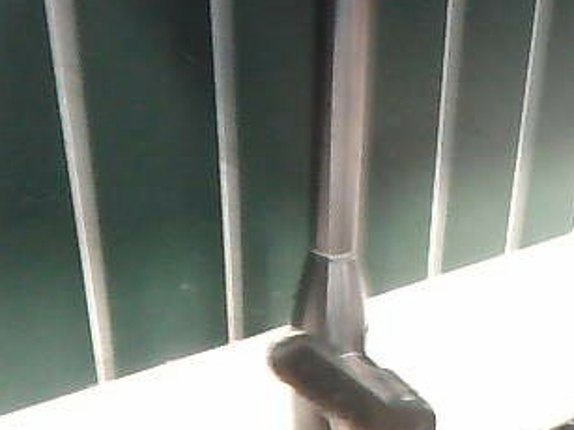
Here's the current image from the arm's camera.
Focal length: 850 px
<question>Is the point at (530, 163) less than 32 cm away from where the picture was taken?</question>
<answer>no</answer>
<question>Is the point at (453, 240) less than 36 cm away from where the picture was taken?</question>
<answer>no</answer>
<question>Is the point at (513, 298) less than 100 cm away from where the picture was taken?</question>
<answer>yes</answer>
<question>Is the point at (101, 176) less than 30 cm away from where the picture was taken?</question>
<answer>no</answer>
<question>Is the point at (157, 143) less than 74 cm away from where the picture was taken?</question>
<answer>yes</answer>
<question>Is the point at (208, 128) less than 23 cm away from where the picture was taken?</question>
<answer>no</answer>
